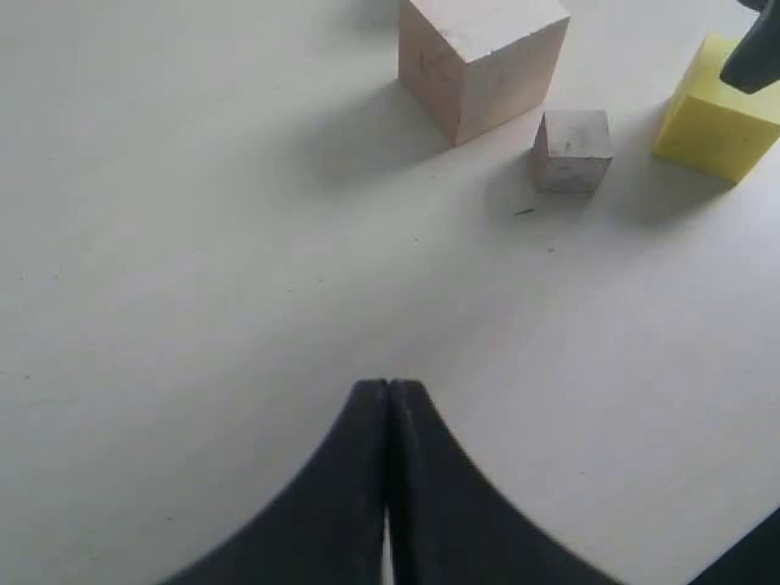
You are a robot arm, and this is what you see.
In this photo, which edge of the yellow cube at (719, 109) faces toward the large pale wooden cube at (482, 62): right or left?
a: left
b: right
a
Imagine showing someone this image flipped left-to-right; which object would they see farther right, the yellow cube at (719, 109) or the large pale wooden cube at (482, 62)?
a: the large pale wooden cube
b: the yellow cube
a
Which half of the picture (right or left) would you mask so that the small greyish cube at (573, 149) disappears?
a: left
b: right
b
